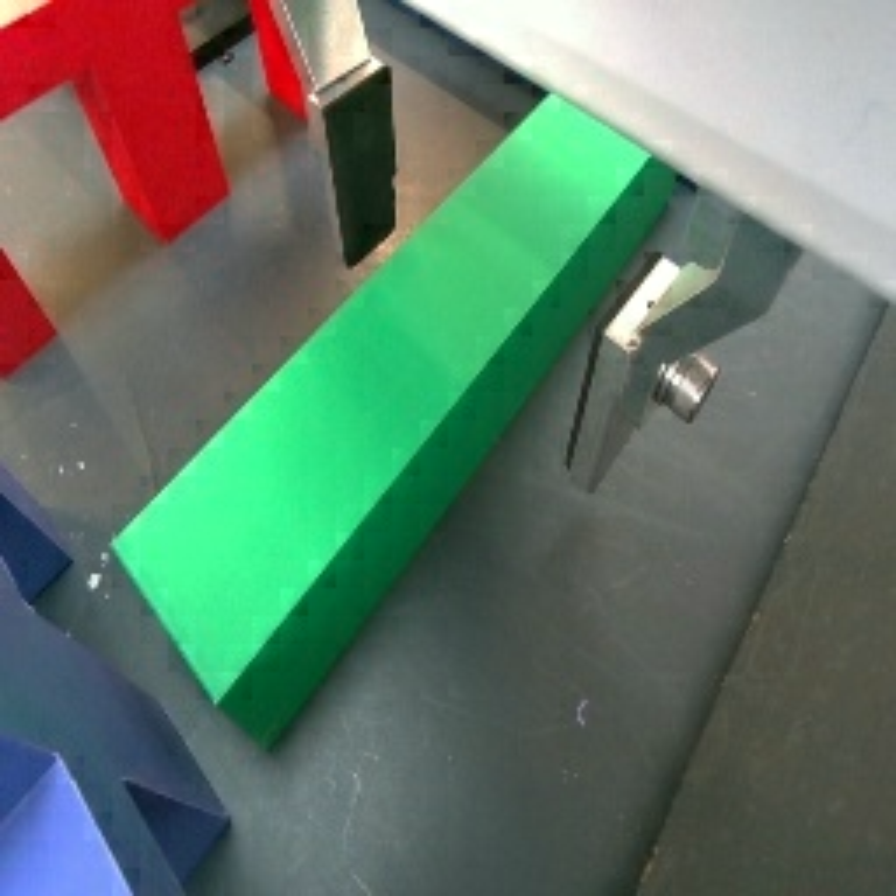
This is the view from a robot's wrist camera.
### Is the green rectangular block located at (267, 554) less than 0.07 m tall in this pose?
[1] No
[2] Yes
[2] Yes

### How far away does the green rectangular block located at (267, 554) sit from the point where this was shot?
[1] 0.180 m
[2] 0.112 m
[2] 0.112 m

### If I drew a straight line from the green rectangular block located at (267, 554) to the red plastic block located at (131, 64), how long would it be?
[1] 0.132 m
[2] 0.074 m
[1] 0.132 m

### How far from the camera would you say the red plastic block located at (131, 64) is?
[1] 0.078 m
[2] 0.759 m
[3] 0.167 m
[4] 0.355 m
[3] 0.167 m

